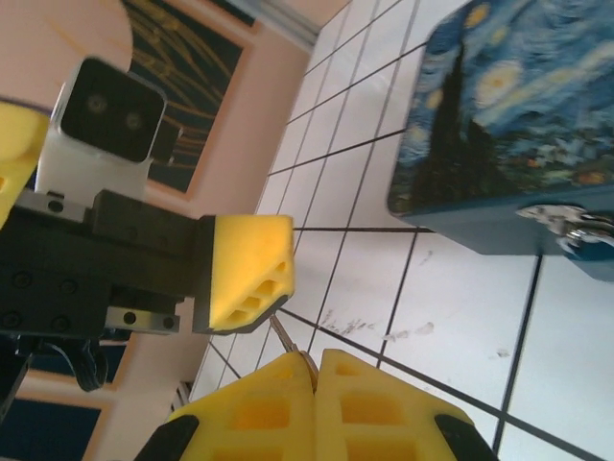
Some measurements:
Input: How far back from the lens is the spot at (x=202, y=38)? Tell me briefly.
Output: It's 69.6cm away.
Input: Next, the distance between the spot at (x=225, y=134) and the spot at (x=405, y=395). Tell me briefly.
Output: They're about 70.1cm apart.
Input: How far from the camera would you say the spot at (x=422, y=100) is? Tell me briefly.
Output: The camera is 21.7cm from the spot at (x=422, y=100).
